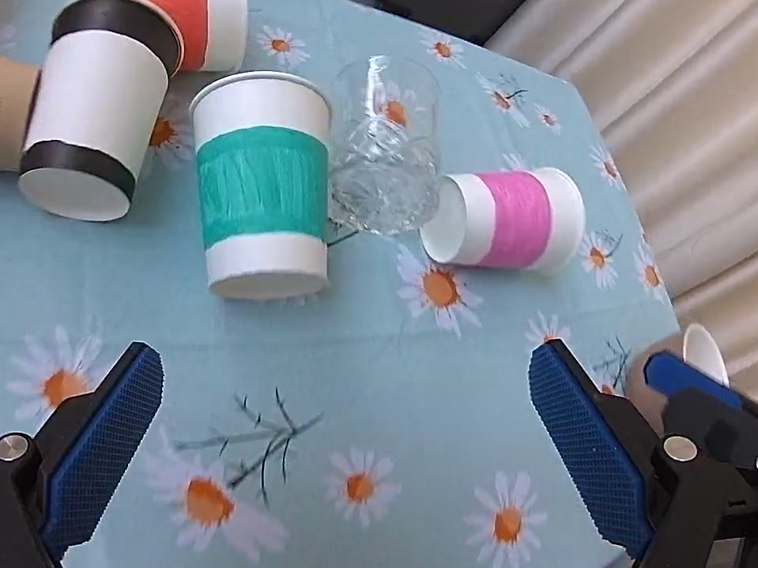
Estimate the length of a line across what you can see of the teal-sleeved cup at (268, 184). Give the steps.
Physical size ≈ 5.8 cm
Edge pixels: (198, 192), (327, 179)
Size in pixels = √((327 - 198)² + (192 - 179)²) = 130 px
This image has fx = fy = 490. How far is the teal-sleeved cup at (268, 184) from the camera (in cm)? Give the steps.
Depth = focal length × physical size / size in pixels = 490 × 5.8 / 130 = 21.9 cm
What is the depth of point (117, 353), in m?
0.193
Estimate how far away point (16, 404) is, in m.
0.158
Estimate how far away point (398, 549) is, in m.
0.204
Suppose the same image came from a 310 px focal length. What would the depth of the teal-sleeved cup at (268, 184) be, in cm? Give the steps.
Depth = focal length × physical size / size in pixels = 310 × 5.8 / 130 = 13.8 cm
